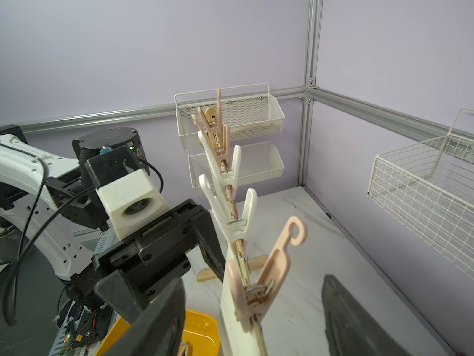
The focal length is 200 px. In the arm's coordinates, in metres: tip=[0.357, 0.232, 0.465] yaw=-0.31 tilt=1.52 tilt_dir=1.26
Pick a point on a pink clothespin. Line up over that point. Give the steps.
Pink clothespin: at (259, 283)
Where the gripper would land: (253, 331)
Gap right in the picture ≈ 0.004 m
Gap up in the picture ≈ 0.015 m
Picture right, in the arm's axes = (cos(yaw), sin(yaw)) = (cos(-0.31), sin(-0.31)) = (0.952, -0.305)
Picture up, in the arm's axes = (-sin(yaw), cos(yaw)) = (0.305, 0.952)
Move = gap right * picture right + gap up * picture up = 0.004 * (0.952, -0.305) + 0.015 * (0.305, 0.952) = (0.008, 0.013) m
New position = tip + move = (0.357, 0.232) + (0.008, 0.013) = (0.365, 0.245) m
Length of the move = sqrt(0.008^2 + 0.013^2) = 0.015 m
Lined up already (within 0.02 m)? 0.015 < 0.02, so yes
